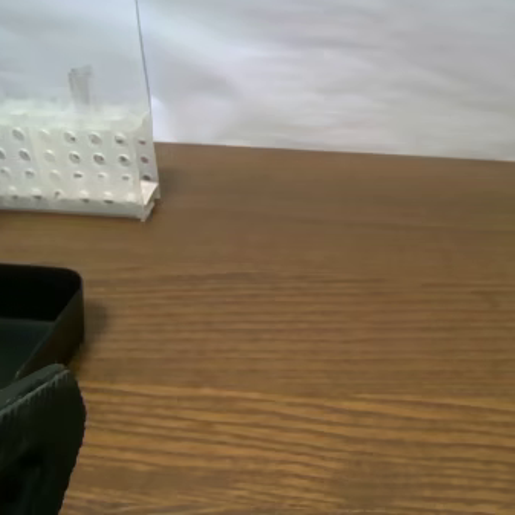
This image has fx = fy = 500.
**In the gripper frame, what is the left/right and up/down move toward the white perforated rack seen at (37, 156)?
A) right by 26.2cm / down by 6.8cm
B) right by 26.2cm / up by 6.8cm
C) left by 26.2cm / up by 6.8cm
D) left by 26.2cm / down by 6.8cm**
D) left by 26.2cm / down by 6.8cm

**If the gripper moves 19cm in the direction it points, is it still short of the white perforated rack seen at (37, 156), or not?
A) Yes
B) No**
A) Yes

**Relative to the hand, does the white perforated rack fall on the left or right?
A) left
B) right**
A) left

